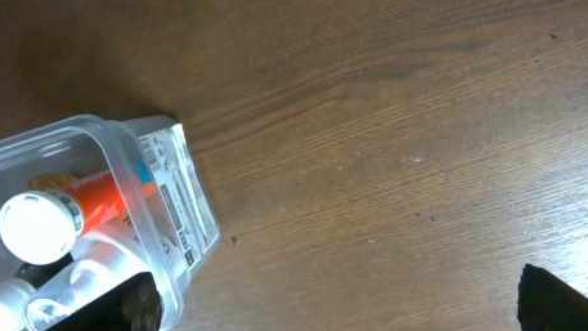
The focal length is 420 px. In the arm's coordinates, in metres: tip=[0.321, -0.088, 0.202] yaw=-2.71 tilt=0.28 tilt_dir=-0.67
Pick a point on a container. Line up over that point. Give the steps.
Container: at (121, 170)
Where the gripper would land: (363, 140)
Offset right in the picture ≈ -0.125 m
Offset up in the picture ≈ -0.003 m
Picture right, in the arm's axes = (cos(yaw), sin(yaw)) = (cos(-2.71), sin(-2.71)) = (-0.908, -0.418)
Picture up, in the arm's axes = (-sin(yaw), cos(yaw)) = (0.418, -0.908)
Move = offset right × picture right + offset up × picture up = -0.125 × (-0.908, -0.418) + (-0.003) × (0.418, -0.908) = (0.112, 0.055) m
Goal = tip + move = (0.321, -0.088) + (0.112, 0.055) = (0.433, -0.033) m
Distance to move = √(0.112² + 0.055²) = 0.125 m
Lined up to begin with (within 0.02 m)? 0.125 ≥ 0.02, so no
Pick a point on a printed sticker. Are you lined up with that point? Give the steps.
Printed sticker: at (179, 208)
Where the gripper would land: (363, 140)
Offset right in the picture ≈ -0.117 m
Offset up in the picture ≈ -0.039 m
Picture right, in the arm's axes = (cos(yaw), sin(yaw)) = (cos(-2.71), sin(-2.71)) = (-0.908, -0.418)
Picture up, in the arm's axes = (-sin(yaw), cos(yaw)) = (0.418, -0.908)
Move = offset right × picture right + offset up × picture up = -0.117 × (-0.908, -0.418) + (-0.039) × (0.418, -0.908) = (0.090, 0.084) m
Goal = tip + move = (0.321, -0.088) + (0.090, 0.084) = (0.411, -0.004) m
Distance to move = √(0.090² + 0.084²) = 0.123 m
Lined up (within 0.02 m)? 0.123 ≥ 0.02, so no
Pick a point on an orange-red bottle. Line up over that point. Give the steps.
Orange-red bottle: at (68, 211)
Where the gripper would land: (363, 140)
Offset right in the picture ≈ -0.127 m
Offset up in the picture ≈ -0.013 m
Picture right, in the arm's axes = (cos(yaw), sin(yaw)) = (cos(-2.71), sin(-2.71)) = (-0.908, -0.418)
Picture up, in the arm's axes = (-sin(yaw), cos(yaw)) = (0.418, -0.908)
Move = offset right × picture right + offset up × picture up = -0.127 × (-0.908, -0.418) + (-0.013) × (0.418, -0.908) = (0.110, 0.065) m
Goal = tip + move = (0.321, -0.088) + (0.110, 0.065) = (0.431, -0.023) m
Distance to move = √(0.110² + 0.065²) = 0.128 m
Lined up to begin with (within 0.02 m)? 0.128 ≥ 0.02, so no
